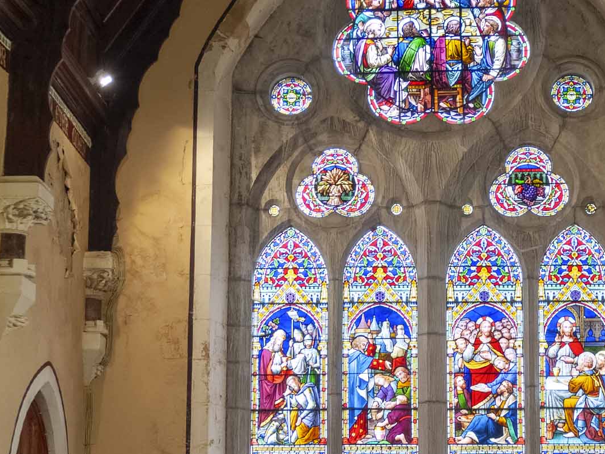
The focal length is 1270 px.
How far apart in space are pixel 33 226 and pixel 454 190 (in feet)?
13.4

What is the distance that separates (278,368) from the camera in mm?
10845

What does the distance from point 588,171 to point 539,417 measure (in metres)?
2.19

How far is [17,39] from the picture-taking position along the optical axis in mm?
8520

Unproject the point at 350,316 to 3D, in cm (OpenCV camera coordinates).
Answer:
(41, 77, 1095)

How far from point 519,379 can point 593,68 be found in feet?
9.30

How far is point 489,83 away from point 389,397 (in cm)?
295

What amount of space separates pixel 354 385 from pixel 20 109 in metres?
3.96

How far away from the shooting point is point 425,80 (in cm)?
1141

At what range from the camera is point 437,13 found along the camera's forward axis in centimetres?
1158

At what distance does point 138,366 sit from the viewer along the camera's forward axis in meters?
9.99

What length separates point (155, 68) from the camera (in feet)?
34.8

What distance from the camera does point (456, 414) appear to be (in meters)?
10.7

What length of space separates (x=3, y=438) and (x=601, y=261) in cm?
537

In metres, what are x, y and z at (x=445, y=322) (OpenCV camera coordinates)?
(1.22, 0.81, 10.84)

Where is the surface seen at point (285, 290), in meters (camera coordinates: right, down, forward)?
(-0.14, 0.55, 11.01)

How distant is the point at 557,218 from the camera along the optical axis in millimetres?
10998

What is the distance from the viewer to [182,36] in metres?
10.7
